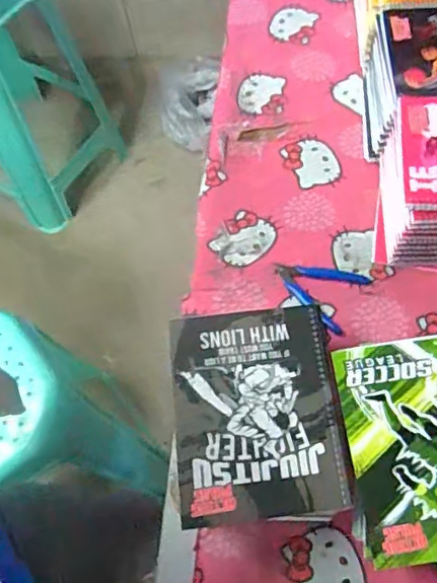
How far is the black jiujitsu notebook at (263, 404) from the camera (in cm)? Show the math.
Endpoints: (263, 310), (261, 520)
Physical span ≈ 19.5 cm
Span in the image = √((263 − 261)² + (520 − 310)²) = 210 px
Focal length ≈ 570 px
Depth = focal length × physical span / span in the image = 570 × 19.5 / 210 = 52.9 cm
